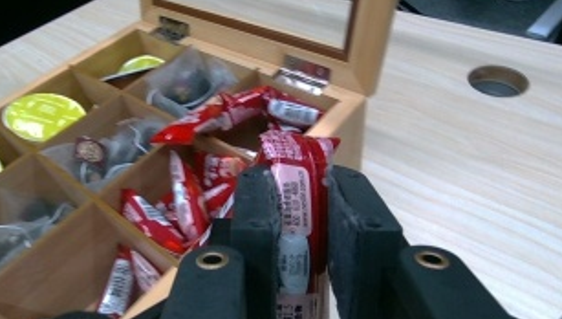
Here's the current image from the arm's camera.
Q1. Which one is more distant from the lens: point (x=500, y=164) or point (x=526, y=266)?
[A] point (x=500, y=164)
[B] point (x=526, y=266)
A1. A

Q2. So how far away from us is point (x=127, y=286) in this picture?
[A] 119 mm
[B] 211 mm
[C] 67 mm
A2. B

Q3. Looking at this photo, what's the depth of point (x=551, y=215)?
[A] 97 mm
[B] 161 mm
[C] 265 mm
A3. C

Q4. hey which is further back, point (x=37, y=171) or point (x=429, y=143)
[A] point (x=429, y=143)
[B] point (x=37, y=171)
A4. A

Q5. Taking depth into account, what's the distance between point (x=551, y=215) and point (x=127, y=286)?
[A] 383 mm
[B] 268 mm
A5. B

